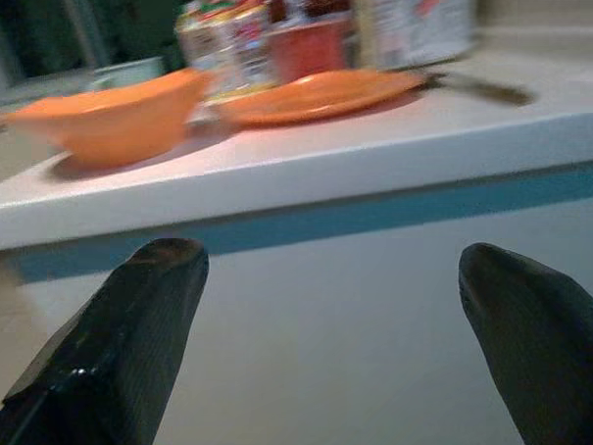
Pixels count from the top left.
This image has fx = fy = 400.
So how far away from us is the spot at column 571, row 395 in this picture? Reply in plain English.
From where the picture was taken, the spot at column 571, row 395 is about 6.2 centimeters away.
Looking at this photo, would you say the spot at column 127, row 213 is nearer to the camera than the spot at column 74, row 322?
no
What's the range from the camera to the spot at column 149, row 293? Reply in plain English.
In this image, the depth of the spot at column 149, row 293 is roughly 6.9 centimeters.
